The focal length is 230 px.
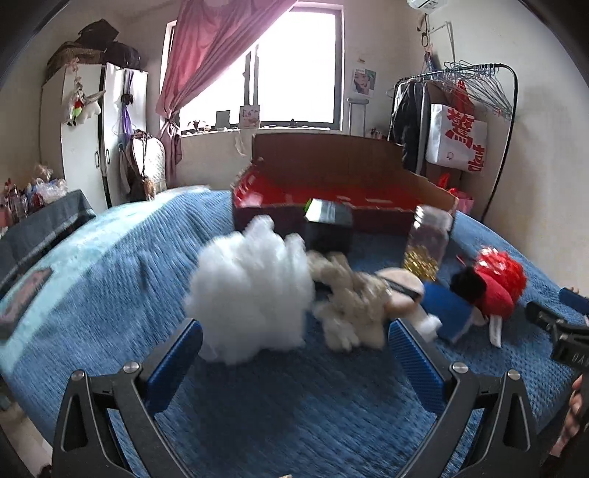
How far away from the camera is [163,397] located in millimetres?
62

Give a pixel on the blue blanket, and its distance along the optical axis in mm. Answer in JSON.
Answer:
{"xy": [295, 412], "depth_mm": 110}

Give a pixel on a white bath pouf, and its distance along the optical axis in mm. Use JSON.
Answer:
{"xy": [254, 298], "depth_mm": 128}

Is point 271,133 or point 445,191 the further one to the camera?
point 271,133

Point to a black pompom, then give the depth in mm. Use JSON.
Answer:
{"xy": [468, 289], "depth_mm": 170}

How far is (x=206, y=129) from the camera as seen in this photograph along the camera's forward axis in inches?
76.67

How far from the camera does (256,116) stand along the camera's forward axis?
1868mm

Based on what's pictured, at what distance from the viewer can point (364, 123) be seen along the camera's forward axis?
178.3 cm

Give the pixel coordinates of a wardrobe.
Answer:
(85,136)

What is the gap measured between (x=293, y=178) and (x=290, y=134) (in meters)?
0.111

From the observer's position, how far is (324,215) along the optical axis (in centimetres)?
19.9

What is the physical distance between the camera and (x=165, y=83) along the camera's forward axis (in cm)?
156.1

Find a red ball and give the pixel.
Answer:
(495, 298)

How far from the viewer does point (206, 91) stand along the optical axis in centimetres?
176.2

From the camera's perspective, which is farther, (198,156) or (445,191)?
(198,156)

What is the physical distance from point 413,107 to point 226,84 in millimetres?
1831

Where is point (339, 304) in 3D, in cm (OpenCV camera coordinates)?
(3.3, 3.6, 16.3)

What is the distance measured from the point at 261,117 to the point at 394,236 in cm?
214.3

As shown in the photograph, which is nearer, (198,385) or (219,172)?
(198,385)

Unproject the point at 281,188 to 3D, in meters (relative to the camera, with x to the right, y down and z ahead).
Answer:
(-0.031, -0.156, 0.509)

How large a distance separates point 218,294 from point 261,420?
0.080 m

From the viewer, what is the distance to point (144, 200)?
5.235ft

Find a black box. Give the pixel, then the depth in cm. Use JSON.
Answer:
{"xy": [328, 224], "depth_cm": 18.6}
